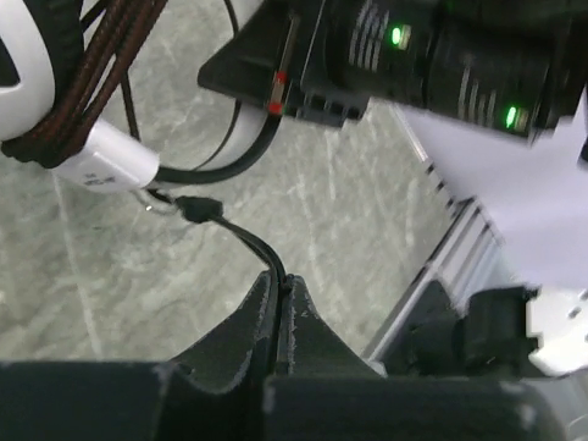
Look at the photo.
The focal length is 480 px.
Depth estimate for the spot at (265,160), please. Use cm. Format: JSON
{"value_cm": 47}
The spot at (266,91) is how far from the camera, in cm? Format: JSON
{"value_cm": 27}
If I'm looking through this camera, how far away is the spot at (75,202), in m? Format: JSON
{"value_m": 0.34}
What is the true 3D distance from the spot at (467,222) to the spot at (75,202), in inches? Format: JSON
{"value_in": 21}
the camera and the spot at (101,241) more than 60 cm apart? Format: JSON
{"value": false}
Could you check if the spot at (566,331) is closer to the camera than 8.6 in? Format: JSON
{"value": false}
